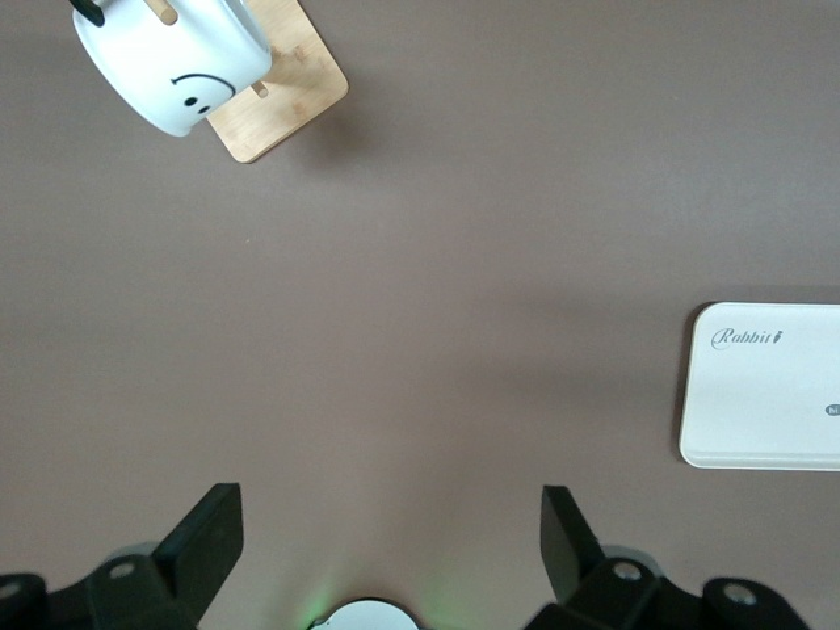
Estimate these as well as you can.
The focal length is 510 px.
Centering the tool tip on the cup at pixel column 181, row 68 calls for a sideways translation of 142 mm to the left.
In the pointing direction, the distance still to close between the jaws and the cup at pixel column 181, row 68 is 171 mm.
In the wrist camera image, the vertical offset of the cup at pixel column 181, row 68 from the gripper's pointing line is 206 mm up.
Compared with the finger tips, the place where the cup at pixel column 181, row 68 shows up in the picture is higher.
